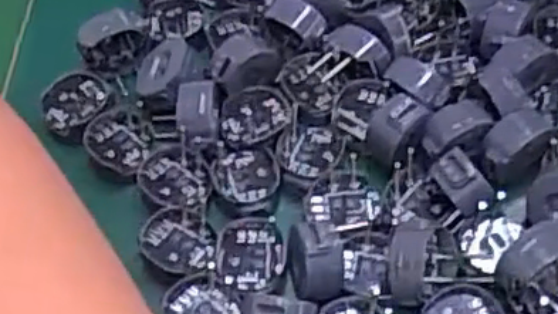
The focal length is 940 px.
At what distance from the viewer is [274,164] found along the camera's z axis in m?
0.36

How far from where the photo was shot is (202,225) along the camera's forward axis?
0.35 meters

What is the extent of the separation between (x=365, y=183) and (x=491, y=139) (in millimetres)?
50

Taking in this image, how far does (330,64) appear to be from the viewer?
0.38 metres

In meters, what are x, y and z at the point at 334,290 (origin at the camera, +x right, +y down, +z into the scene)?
(0.019, 0.046, 0.322)

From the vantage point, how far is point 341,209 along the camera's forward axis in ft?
1.14

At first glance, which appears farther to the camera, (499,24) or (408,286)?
(499,24)

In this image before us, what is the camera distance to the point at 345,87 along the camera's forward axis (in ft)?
1.22

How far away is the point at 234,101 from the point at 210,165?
1.16 inches

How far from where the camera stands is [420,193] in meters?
0.35

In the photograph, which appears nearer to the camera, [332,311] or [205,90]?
[332,311]

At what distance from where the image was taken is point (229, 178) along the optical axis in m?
0.36

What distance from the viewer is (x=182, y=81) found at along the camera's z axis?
371mm

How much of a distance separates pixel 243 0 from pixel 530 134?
141mm

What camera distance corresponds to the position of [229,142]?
36.5 cm

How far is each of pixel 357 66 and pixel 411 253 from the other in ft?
0.29

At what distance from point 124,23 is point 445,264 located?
0.541 ft

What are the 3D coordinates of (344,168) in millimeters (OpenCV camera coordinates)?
(25, 4, 353)

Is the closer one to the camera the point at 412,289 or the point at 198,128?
the point at 412,289

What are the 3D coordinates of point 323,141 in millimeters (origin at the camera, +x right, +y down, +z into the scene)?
(17, -6, 366)

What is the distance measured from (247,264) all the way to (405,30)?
12.0cm
